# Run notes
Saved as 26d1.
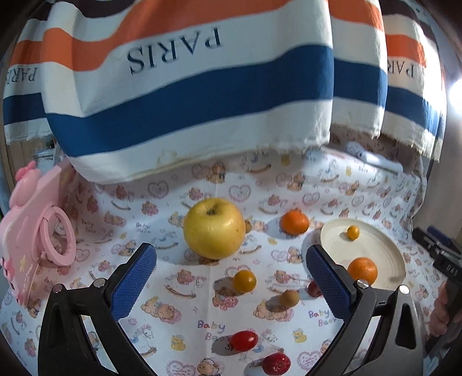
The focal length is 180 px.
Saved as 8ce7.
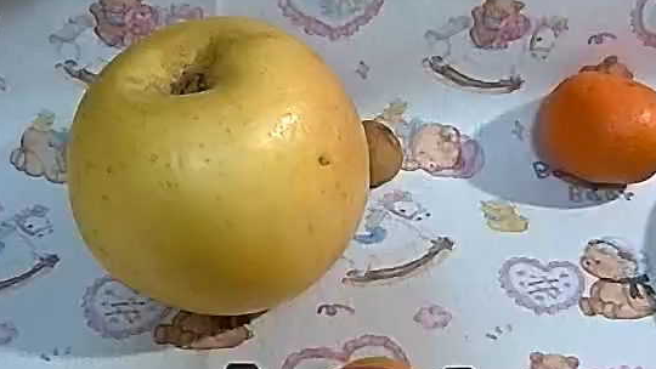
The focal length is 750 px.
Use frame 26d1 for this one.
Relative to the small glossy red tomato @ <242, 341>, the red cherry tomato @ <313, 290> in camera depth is farther.
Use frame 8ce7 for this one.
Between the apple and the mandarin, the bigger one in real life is the apple.
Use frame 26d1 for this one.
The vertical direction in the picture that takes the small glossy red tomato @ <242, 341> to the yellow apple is up.
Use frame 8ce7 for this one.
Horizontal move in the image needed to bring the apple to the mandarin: right.
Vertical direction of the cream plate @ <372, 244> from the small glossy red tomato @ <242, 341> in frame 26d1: up
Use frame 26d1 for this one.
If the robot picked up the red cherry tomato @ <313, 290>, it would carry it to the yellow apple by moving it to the left in the frame.
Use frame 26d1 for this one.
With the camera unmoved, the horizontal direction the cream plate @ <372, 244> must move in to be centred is left.
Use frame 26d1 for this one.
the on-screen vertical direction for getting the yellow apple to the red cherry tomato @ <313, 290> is down
